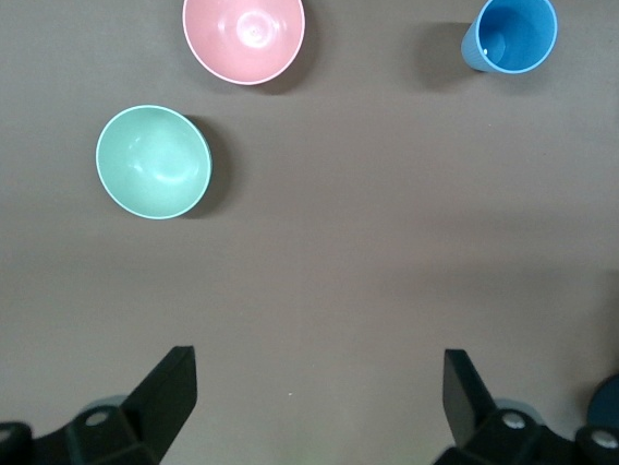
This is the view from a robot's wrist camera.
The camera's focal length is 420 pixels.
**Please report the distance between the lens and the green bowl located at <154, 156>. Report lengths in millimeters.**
Around 537 mm.

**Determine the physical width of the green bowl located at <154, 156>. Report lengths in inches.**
Around 5.2 in.

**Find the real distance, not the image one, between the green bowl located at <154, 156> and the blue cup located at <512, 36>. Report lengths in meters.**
Around 0.468 m.

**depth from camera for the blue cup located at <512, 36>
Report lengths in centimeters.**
Around 50.1 cm.

